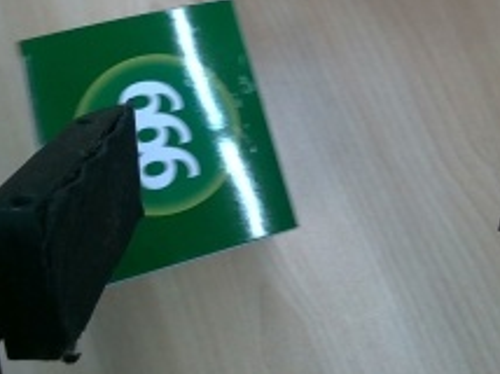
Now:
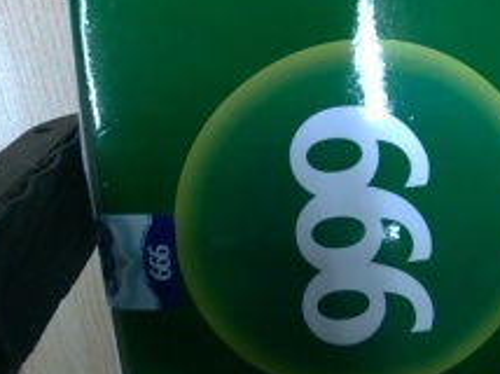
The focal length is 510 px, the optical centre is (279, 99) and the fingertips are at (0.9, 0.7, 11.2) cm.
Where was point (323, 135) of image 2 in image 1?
[132, 95]
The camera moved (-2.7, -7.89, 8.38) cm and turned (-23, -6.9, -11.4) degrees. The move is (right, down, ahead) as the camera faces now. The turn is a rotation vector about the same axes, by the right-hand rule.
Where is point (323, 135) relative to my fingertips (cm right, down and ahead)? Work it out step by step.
Match in image 1: (132, 95)
Lens distortion: small
Without the rotation = (132, 95) rotated by (23, 6.9, 11.4) degrees = (211, -144)
Parallax in y = -144 - 135 = -279 px
Pixels from centre = -144 - 99 = -243 px
Depth = (focal length * move down - pixels from centre * move ahead) / parallax = (510 * (-7.89) - (-243) * 8.38) / (-279) = (-4023.9 - (-2036.34)) / (-279) = -1987.56 / (-279) = 7.1 cm
Right of the camera = (x - centre x) * depth / focal length = (323 - 279) * 7.1 / 510 = 0.6 cm
Down from the camera = (y - centre y) * depth / focal length = (135 - 99) * 7.1 / 510 = 0.5 cm
Offset = (right, down, depth) - fingertips = (0.6, 0.5, 7.1) - (0.9, 0.7, 11.2) = (-0.3, -0.2, -4.1) cm
Would closing now pinch that exact spot? maybe
